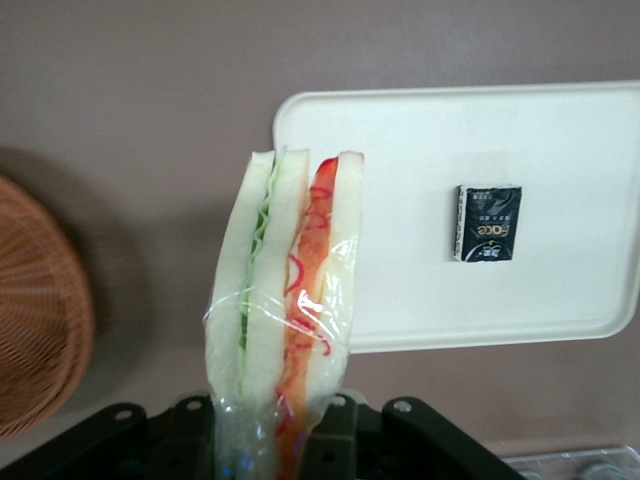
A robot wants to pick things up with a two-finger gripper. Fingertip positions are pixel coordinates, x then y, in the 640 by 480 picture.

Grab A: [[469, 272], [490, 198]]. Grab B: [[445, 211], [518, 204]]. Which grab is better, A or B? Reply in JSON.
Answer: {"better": "B", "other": "finger_hits_object"}

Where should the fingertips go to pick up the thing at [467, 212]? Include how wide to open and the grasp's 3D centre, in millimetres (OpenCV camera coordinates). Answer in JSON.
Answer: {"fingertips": [[441, 231], [523, 196]], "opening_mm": 89, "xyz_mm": [161, -31, 392]}

